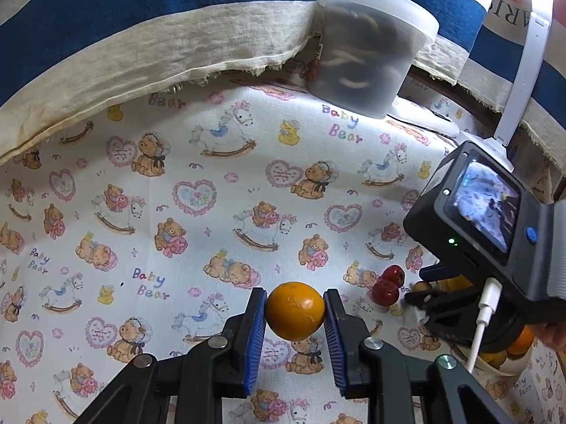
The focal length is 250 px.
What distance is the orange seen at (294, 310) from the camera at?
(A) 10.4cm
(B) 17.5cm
(A) 10.4cm
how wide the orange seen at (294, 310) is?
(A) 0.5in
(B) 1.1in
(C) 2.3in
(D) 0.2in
(B) 1.1in
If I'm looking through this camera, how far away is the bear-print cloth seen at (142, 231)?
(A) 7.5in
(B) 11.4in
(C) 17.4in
(A) 7.5in
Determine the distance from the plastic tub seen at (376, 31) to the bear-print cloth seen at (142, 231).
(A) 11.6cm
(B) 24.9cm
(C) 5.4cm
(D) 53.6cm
(B) 24.9cm
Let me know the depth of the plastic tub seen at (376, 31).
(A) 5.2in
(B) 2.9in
(A) 5.2in
